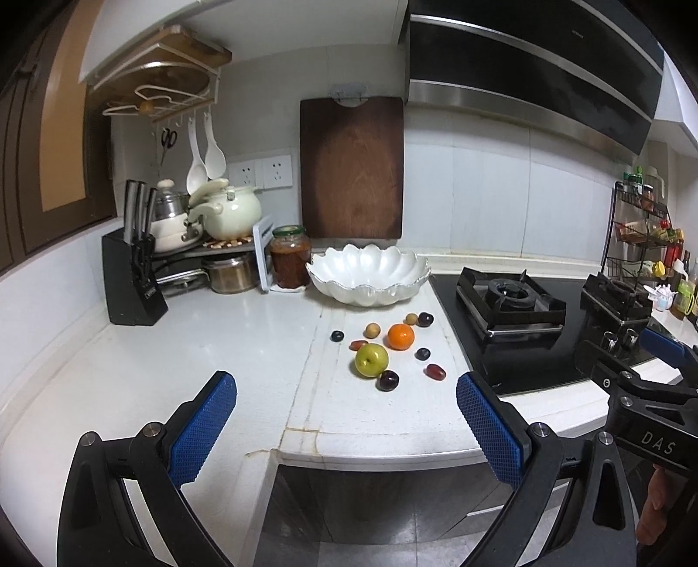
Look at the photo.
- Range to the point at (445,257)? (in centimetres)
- about 73.5 cm
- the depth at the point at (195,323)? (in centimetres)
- about 51.8 cm
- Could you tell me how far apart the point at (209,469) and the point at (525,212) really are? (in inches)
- about 37.1 in
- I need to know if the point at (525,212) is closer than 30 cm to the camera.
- no
